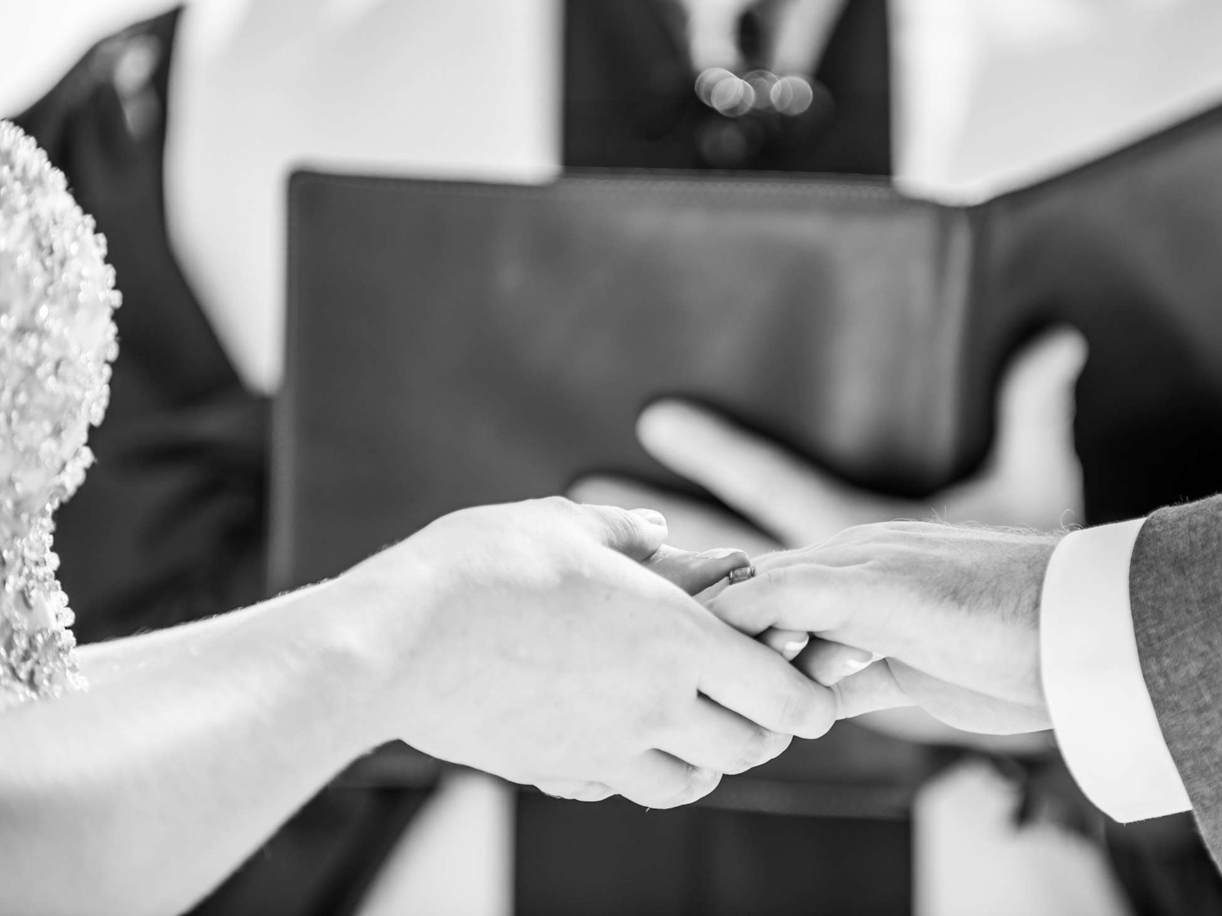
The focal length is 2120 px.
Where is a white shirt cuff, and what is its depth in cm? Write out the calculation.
Position in the image: (1103, 679)
Edge pixels: (1076, 532), (1130, 820)
Size in the image = √((1130 − 1076)² + (820 − 532)²) = 293 px
True size ≈ 8.8 cm
Depth = focal length × true size ÷ size in the image = 2120 × 8.8 ÷ 293 = 63.7 cm
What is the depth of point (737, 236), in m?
0.872
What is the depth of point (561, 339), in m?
0.875
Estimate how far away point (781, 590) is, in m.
0.674
